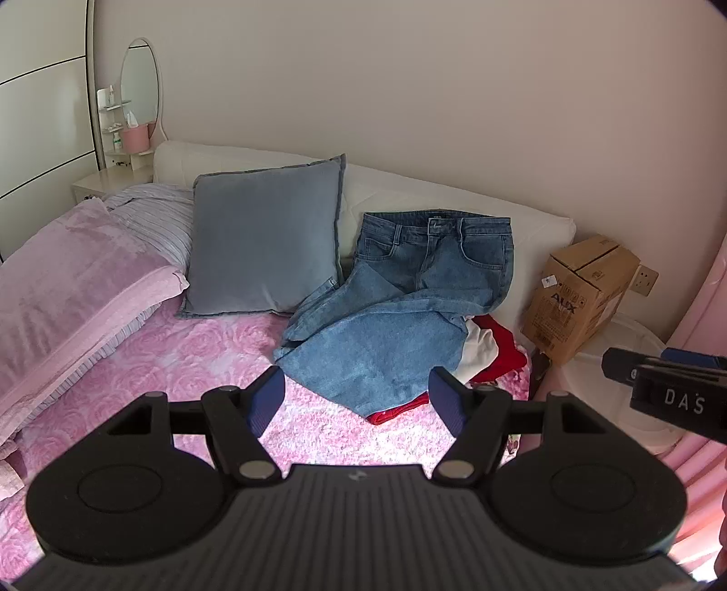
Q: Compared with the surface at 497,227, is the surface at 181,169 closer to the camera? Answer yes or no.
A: No
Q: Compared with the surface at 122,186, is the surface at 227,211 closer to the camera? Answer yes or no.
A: Yes
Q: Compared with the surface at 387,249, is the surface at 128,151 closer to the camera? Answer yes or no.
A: No
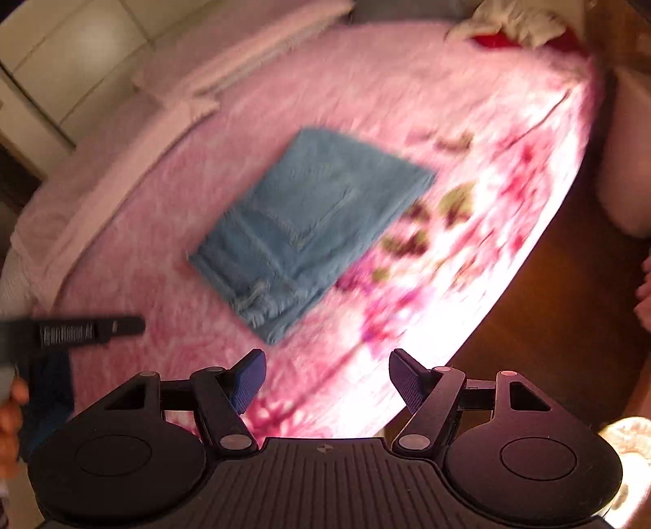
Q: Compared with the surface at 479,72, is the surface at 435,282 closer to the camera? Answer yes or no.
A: Yes
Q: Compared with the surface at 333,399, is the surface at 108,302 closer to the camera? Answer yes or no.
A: No
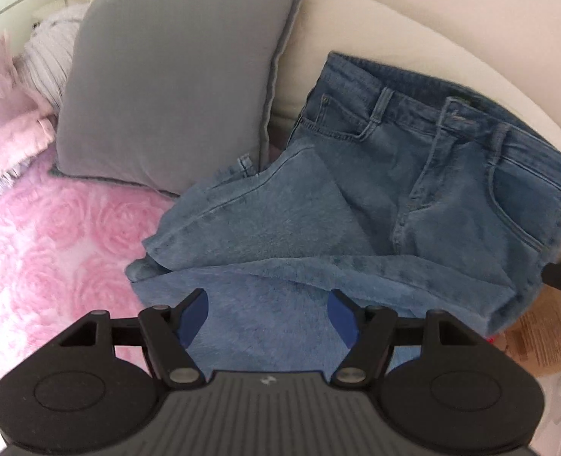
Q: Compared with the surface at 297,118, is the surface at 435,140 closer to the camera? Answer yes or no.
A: Yes
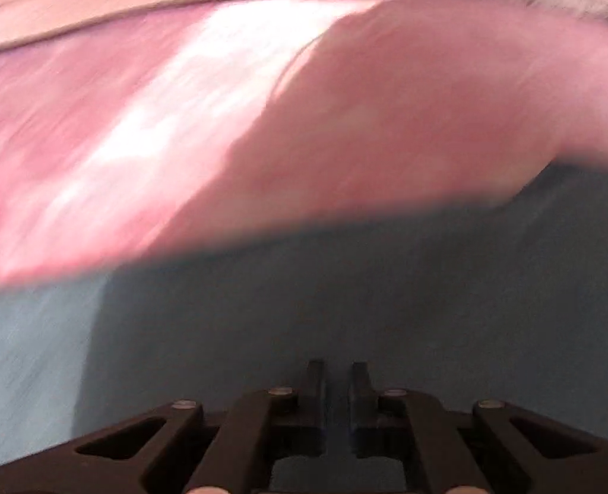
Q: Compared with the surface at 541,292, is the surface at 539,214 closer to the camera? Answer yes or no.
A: No
